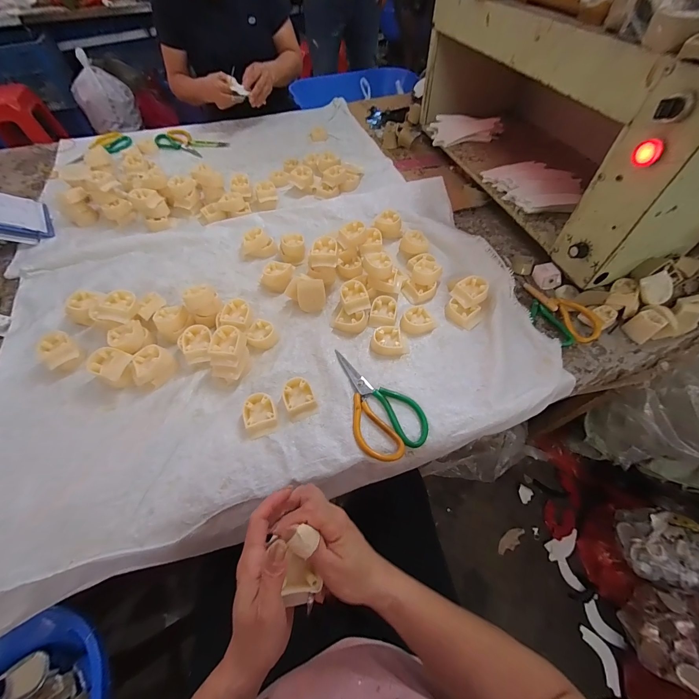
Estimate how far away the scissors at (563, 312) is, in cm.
53.6
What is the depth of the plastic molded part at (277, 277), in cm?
59.9
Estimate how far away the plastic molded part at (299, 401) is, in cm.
46.5
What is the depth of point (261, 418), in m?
0.442
